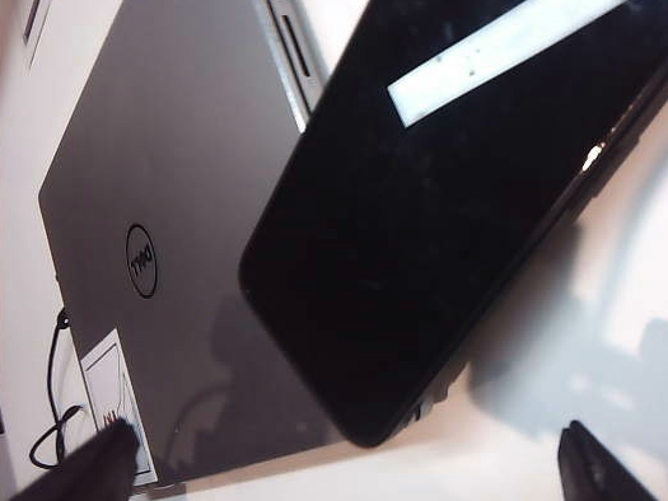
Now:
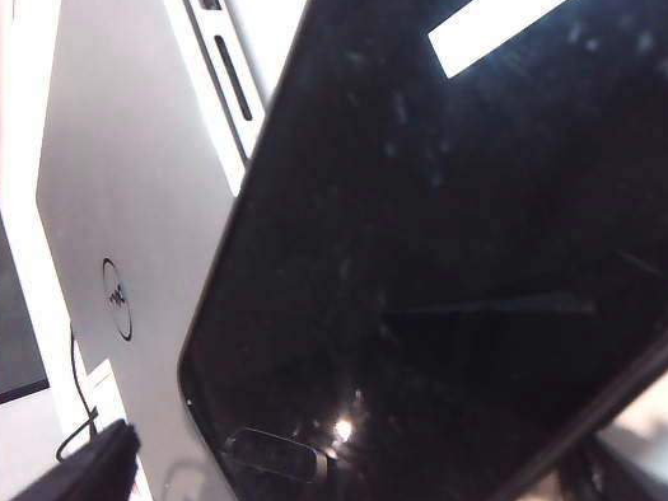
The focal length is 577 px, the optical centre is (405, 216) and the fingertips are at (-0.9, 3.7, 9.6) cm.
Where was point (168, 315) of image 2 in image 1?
[206, 256]
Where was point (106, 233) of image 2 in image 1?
[137, 202]
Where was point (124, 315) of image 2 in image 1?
[148, 274]
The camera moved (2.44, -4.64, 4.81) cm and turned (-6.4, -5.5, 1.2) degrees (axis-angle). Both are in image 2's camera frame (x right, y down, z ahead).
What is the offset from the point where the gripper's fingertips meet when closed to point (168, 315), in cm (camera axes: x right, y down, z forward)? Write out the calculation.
In image 1: (206, 256)
Lens distortion: small
Corrected for the turn = (206, 256) rotated by (6.4, 5.5, -1.2) degrees = (267, 195)
Disparity in y = 195 - 315 = -120 px
Pixels from centre = 195 - 216 = -21 px
Depth = (focal length * move down - pixels from centre * move ahead) / disparity = (577 * (-4.64) - (-21) * 4.81) / (-120) = (-2677.28 - (-101.01)) / (-120) = -2576.27 / (-120) = 21.5 cm
Right of the camera = (x - centre x) * depth / focal length = (168 - 405) * 21.5 / 577 = -8.8 cm
Down from the camera = (y - centre y) * depth / focal length = (315 - 216) * 21.5 / 577 = 3.7 cm
From the fingertips = (right, down, depth) - fingertips = (-8.8, 3.7, 21.5) - (-0.9, 3.7, 9.6) = (-7.9, 0.0, 11.9) cm
Between the fingers? no
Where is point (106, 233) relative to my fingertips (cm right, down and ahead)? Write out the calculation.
In image 1: (137, 202)
Lens distortion: small
Corrected for the turn = (137, 202) rotated by (6.4, 5.5, -1.2) degrees = (199, 144)
Disparity in x = 199 - 106 = 93 px
Pixels from centre = 199 - 405 = -206 px
Depth = (focal length * move right - pixels from centre * move ahead) / disparity = (577 * 2.44 - (-206) * 4.81) / 93 = (1407.88 - (-990.86)) / 93 = 2398.74 / 93 = 25.8 cm
Right of the camera = (x - centre x) * depth / focal length = (106 - 405) * 25.8 / 577 = -13.4 cm
Down from the camera = (y - centre y) * depth / focal length = (233 - 216) * 25.8 / 577 = 0.8 cm
From the fingertips = (right, down, depth) - fingertips = (-13.4, 0.8, 25.8) - (-0.9, 3.7, 9.6) = (-12.5, -2.9, 16.2) cm
Between the fingers? no
